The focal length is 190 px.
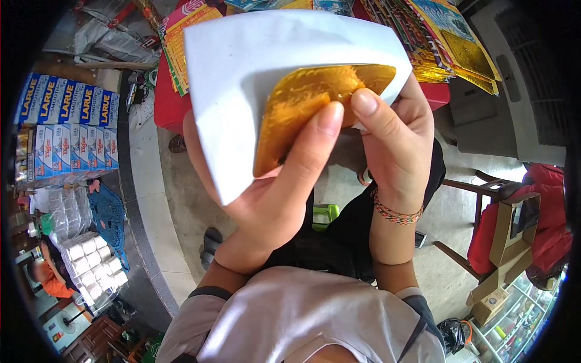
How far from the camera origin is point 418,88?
101mm

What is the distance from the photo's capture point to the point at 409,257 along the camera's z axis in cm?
25.7

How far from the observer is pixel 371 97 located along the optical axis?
0.285ft

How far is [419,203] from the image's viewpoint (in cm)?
15.6

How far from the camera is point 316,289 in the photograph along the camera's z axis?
0.215m

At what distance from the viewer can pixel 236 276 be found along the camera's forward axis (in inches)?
9.76

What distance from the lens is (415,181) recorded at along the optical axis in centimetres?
12.0

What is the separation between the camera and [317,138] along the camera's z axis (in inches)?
3.24
